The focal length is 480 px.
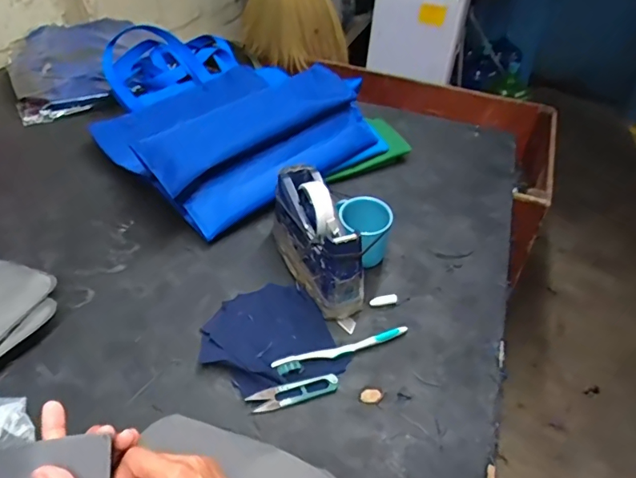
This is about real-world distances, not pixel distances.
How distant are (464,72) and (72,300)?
2.397 m

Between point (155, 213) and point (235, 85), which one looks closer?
point (155, 213)

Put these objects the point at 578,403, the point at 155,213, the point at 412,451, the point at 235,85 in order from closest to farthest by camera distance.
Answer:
the point at 412,451, the point at 155,213, the point at 235,85, the point at 578,403

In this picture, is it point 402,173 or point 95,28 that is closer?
point 402,173

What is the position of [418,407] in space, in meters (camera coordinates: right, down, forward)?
(0.113, 0.189, 0.536)

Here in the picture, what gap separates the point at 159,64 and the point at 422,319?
2.637 ft

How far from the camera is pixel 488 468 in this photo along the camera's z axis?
0.489 meters

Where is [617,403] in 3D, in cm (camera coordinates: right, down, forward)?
(92.5, 50.8, 147.2)

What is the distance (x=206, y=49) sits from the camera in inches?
43.28

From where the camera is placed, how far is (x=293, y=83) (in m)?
0.893

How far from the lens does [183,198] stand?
725 millimetres

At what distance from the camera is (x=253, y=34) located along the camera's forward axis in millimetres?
1776

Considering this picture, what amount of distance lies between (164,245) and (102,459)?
40.0 centimetres

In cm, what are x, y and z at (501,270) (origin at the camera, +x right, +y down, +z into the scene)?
(27.7, 4.8, 72.1)

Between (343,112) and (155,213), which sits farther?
(343,112)

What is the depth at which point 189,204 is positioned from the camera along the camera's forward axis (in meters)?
0.711

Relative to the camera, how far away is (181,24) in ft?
5.935

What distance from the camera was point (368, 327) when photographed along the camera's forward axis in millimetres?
624

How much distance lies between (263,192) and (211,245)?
11.7 cm

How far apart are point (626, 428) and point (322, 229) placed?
1.351 meters

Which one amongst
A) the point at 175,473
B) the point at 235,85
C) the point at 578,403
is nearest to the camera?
the point at 175,473

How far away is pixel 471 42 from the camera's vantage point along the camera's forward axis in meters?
2.502

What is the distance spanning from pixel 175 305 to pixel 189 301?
1.9 cm
